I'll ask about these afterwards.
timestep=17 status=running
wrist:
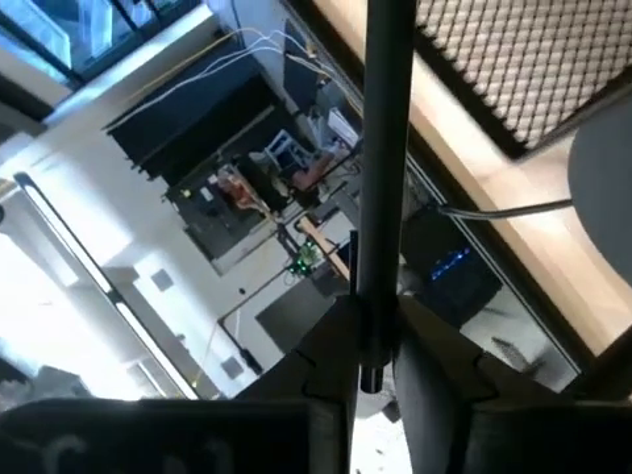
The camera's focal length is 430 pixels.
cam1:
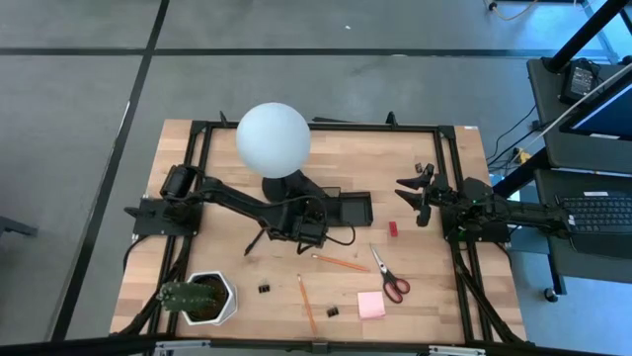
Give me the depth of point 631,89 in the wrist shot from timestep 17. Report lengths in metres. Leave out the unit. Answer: 0.08
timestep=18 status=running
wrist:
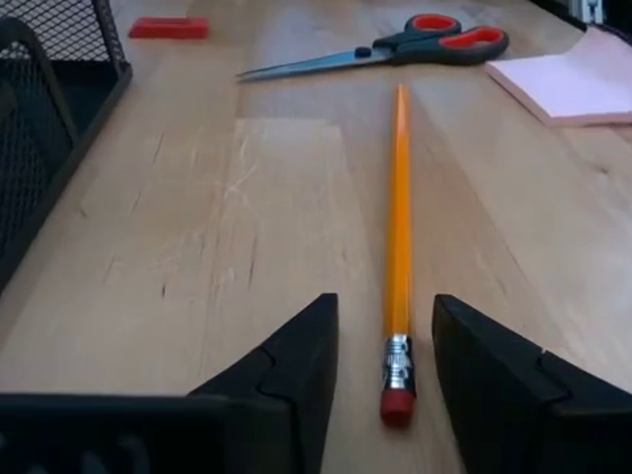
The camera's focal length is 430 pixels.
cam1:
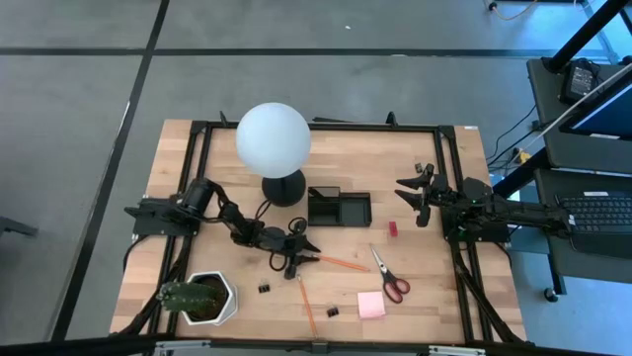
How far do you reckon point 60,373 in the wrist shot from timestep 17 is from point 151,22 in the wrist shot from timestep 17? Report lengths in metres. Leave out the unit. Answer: 3.24
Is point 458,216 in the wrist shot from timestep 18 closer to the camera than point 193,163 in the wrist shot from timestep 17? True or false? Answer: True
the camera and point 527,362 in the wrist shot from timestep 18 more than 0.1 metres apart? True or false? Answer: False
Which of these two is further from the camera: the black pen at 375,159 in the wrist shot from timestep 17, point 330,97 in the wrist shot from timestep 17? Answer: point 330,97 in the wrist shot from timestep 17
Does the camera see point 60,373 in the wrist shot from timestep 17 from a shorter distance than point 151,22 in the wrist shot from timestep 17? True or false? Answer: True
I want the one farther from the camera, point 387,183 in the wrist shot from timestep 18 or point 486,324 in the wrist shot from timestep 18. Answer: point 387,183 in the wrist shot from timestep 18
